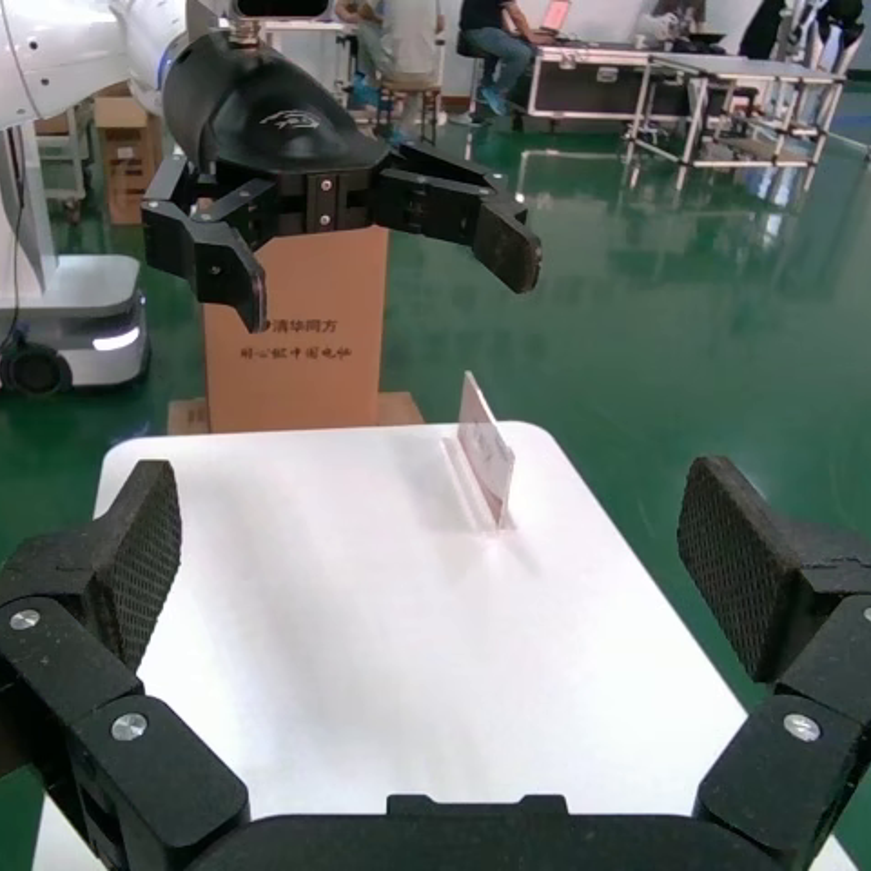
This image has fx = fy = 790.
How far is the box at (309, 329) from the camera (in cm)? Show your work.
Real span ≈ 43.5 cm
Edges: (205, 334), (382, 326)
Span in the image = √((382 - 205)² + (334 - 326)²) = 177 px
Depth = focal length · real span / span in the image = 790 · 43.5 / 177 = 194.2 cm
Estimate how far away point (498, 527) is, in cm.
87.5
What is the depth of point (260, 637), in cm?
74.0
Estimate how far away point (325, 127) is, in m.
0.349
